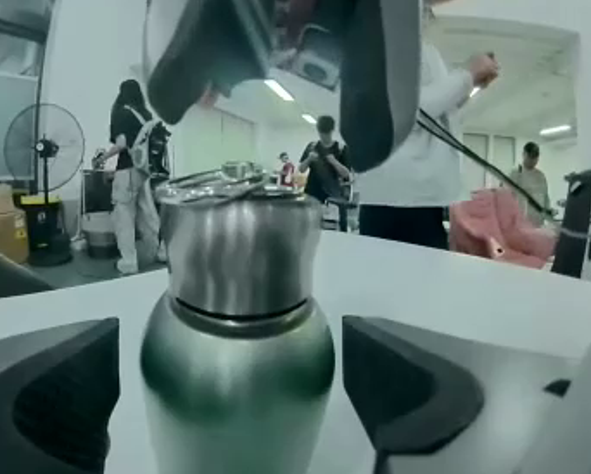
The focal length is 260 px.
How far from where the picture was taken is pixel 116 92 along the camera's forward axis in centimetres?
241.6

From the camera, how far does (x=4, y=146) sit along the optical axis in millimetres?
1561

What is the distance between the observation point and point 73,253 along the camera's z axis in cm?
196.0

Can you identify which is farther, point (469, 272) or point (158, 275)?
point (469, 272)

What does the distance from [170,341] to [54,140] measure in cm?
285.0

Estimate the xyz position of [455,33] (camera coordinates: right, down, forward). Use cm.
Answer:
(201.8, -223.6, 240.2)

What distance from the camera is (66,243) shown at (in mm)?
1906

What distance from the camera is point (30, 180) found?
1932 mm

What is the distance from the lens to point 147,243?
2.105m

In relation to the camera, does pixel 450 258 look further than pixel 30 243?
No

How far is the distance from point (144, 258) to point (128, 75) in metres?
2.463

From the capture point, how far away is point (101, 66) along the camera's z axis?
6.934 ft

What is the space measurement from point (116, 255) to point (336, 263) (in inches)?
93.86

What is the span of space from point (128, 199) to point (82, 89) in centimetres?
171.1

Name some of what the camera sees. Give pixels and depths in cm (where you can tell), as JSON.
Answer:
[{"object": "green travel cup", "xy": [234, 390]}, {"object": "steel lid", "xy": [234, 251], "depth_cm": 5.6}]

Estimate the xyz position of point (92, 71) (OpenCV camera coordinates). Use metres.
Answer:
(-2.277, -1.888, 2.034)

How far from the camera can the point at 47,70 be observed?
1.614 m

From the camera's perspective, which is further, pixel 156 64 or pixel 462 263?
pixel 462 263
